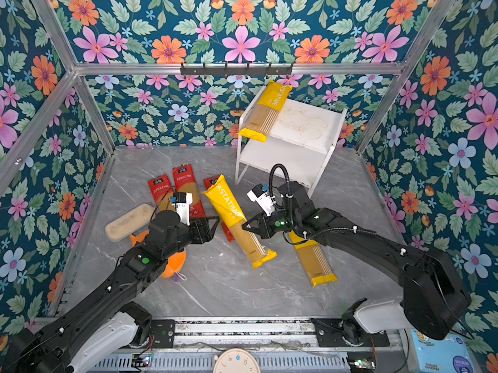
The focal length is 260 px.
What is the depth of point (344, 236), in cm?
55.8
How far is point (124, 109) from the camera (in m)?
1.112
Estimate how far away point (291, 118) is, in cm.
85.2
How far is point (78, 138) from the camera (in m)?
1.033
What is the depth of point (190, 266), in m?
0.886
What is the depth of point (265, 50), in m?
0.909
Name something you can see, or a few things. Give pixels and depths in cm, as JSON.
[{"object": "white round timer", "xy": [233, 360], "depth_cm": 69.5}, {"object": "black hook rail", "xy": [204, 71], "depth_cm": 94.1}, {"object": "aluminium base rail", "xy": [197, 331], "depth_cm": 77.3}]
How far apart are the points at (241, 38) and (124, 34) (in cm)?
38.7
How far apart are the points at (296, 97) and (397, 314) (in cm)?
80.3
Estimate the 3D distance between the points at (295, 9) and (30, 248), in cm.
107.8
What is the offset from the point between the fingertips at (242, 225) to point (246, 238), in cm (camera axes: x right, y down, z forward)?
1.1, 3.8, -0.7
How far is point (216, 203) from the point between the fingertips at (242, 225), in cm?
10.8
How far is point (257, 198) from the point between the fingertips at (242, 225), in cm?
11.3
